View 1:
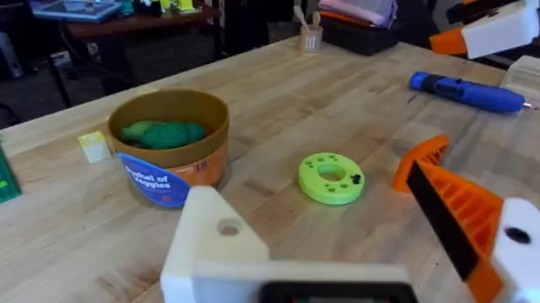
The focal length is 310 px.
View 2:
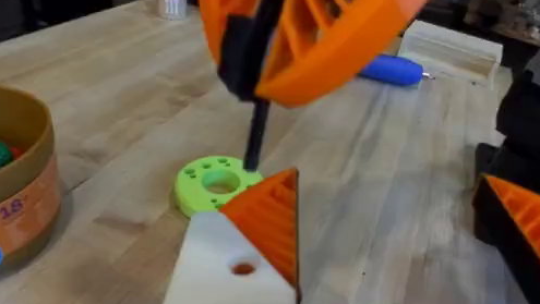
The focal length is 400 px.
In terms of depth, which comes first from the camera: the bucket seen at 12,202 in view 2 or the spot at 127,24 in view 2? bucket seen at 12,202 in view 2
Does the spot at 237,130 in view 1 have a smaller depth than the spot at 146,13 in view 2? yep
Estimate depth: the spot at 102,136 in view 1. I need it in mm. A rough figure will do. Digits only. 446
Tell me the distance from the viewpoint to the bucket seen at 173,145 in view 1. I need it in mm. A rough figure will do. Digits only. 331
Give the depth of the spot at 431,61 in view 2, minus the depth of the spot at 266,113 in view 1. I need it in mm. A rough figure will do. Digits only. 213
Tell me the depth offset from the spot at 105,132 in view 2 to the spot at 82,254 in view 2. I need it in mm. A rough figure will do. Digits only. -140
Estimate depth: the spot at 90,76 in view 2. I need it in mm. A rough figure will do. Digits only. 574
